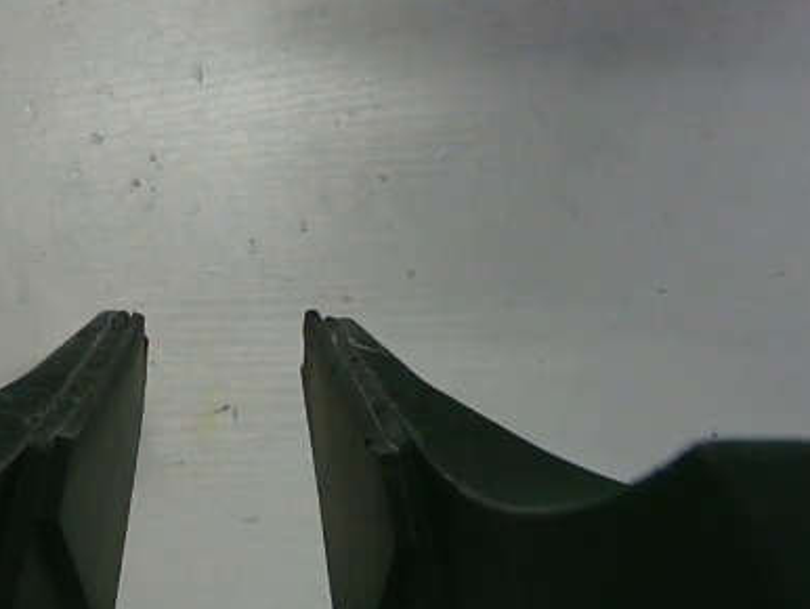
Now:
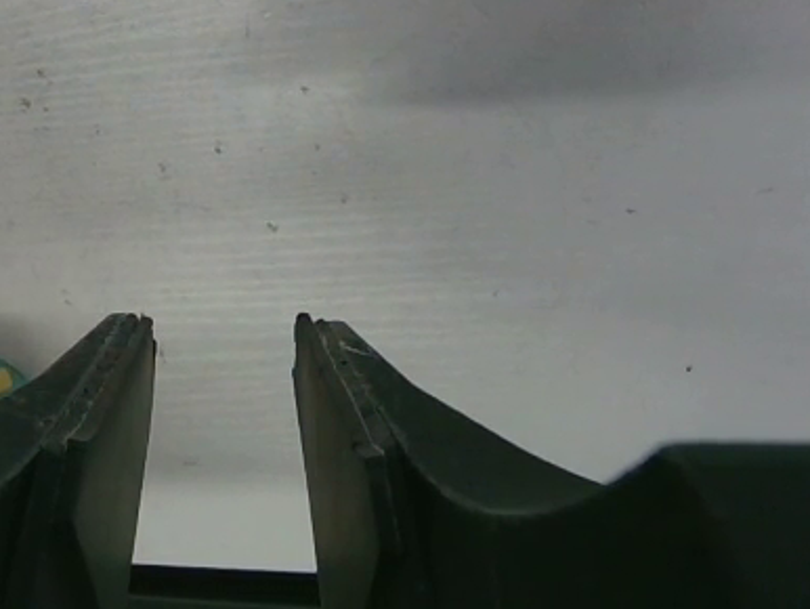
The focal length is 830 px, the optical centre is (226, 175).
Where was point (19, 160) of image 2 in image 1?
[124, 233]
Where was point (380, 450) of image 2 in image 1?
on the gripper
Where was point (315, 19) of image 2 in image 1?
[396, 120]
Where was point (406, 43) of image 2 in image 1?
[472, 142]
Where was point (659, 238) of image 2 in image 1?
[687, 315]
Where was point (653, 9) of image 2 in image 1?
[680, 120]
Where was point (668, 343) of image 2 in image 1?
[695, 411]
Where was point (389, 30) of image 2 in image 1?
[458, 131]
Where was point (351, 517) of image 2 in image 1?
on the gripper
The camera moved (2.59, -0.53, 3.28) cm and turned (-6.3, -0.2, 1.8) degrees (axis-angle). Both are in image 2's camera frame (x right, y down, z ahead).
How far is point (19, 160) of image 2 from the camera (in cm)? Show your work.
In image 1: (124, 233)
Lens distortion: small
Corrected for the turn = (124, 233) rotated by (6.3, 0.2, -1.8) degrees = (128, 145)
Disparity in x = 128 - 19 = 109 px
Pixels from centre = 128 - 226 = -98 px
Depth = (focal length * move right - pixels from centre * move ahead) / disparity = (830 * 2.59 - (-98) * 3.28) / 109 = (2149.7 - (-321.44)) / 109 = 2471.14 / 109 = 22.7 cm
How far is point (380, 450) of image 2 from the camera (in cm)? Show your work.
In image 1: it moves with the camera, so can't triangulate
Estimated depth: about 8.1 cm
